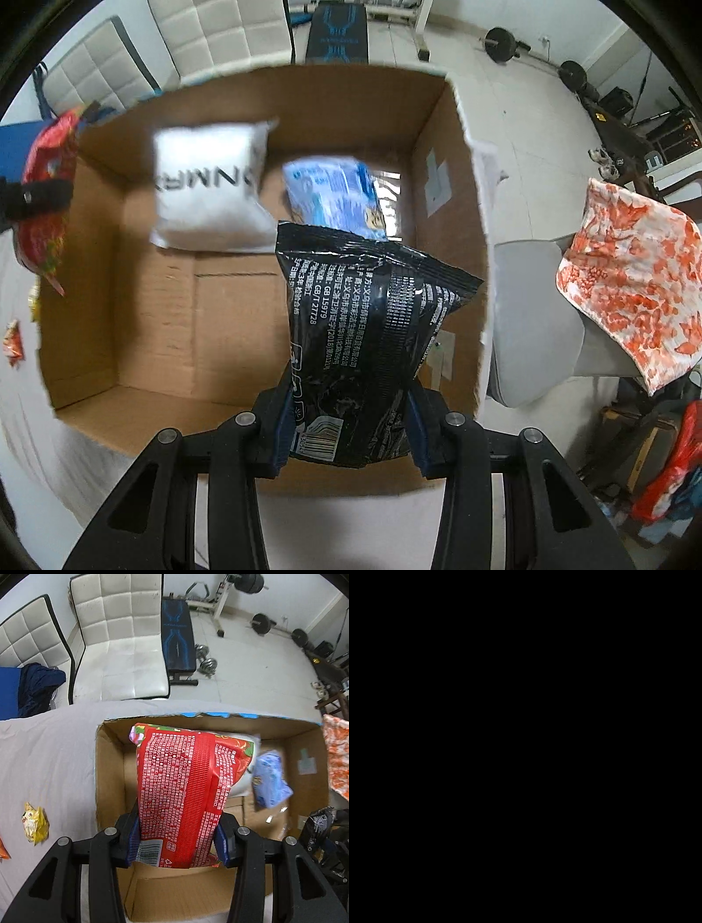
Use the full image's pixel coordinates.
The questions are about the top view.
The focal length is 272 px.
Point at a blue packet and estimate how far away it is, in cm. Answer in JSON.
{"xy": [333, 198], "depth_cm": 18.3}
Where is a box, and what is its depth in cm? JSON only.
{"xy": [457, 228], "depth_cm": 14.9}
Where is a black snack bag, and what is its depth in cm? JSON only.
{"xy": [365, 342], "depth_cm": 8.7}
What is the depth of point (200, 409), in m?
0.20
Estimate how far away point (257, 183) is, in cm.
19.0
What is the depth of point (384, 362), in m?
0.09
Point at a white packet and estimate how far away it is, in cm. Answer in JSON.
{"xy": [211, 193], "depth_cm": 16.6}
